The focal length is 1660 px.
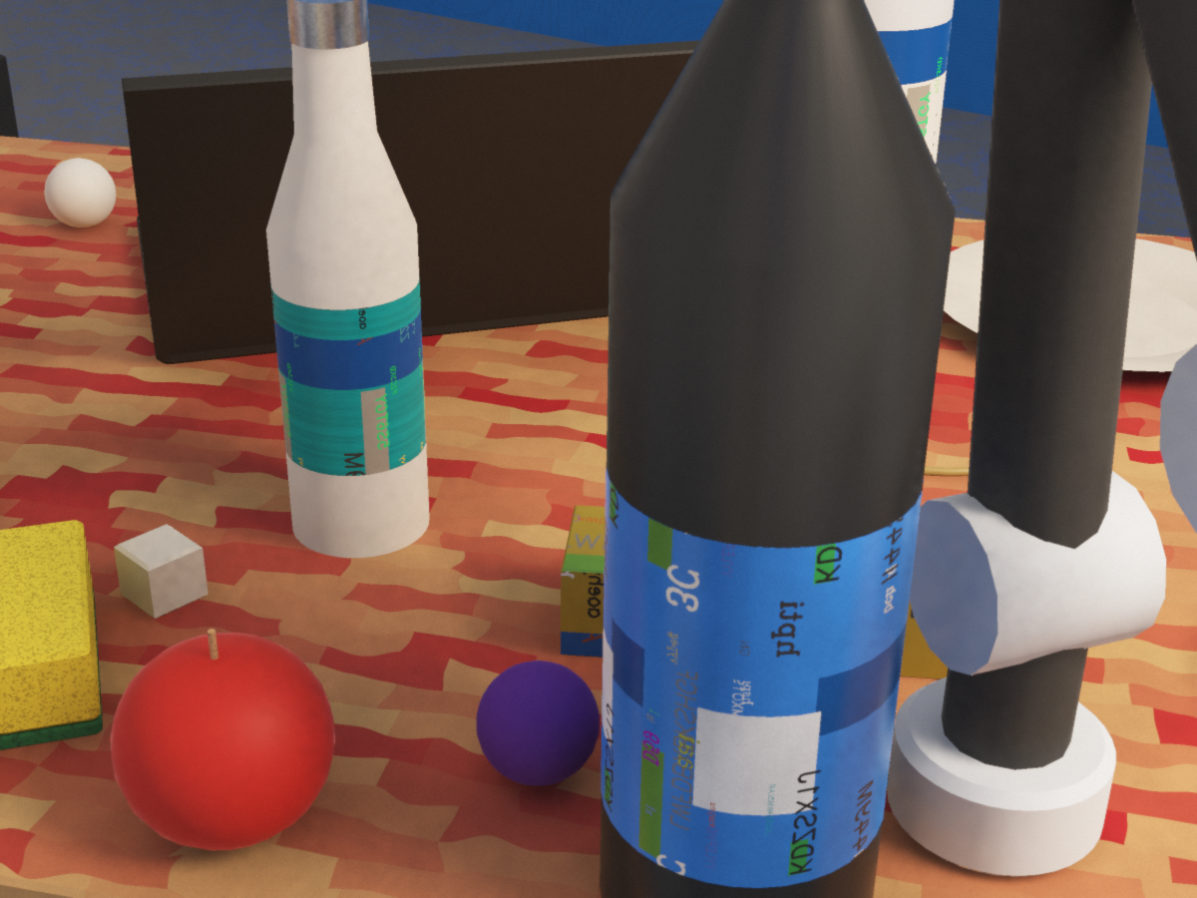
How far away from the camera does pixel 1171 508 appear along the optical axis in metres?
0.75

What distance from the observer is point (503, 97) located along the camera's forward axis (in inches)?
30.36

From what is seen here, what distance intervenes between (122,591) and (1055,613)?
377 millimetres

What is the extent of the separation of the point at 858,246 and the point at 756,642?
11.1 centimetres

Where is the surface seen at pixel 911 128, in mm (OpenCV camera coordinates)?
(76, -78, 405)

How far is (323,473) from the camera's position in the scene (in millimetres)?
691

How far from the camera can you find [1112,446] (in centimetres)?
49.8

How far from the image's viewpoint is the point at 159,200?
2.532 ft

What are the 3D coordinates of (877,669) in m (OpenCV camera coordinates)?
(0.077, 0.061, 0.459)

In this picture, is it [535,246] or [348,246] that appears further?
[535,246]

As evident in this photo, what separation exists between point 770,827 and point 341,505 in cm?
28.8

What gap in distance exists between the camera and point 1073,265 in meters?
0.46

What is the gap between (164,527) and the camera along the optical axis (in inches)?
26.79

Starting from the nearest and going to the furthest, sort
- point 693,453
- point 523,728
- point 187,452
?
point 693,453, point 523,728, point 187,452

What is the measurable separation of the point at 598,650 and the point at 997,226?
0.25 metres

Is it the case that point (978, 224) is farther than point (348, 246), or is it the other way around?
point (978, 224)

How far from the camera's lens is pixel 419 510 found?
2.356ft
